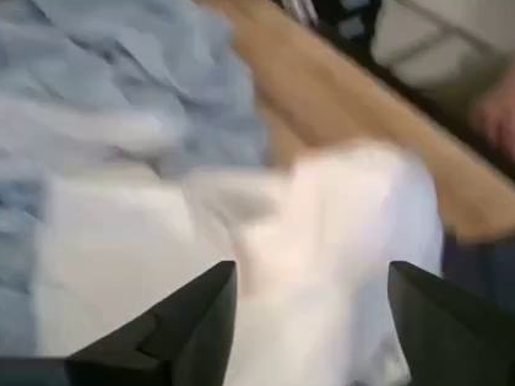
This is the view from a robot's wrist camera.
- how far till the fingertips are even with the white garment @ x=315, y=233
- 4.8 centimeters.
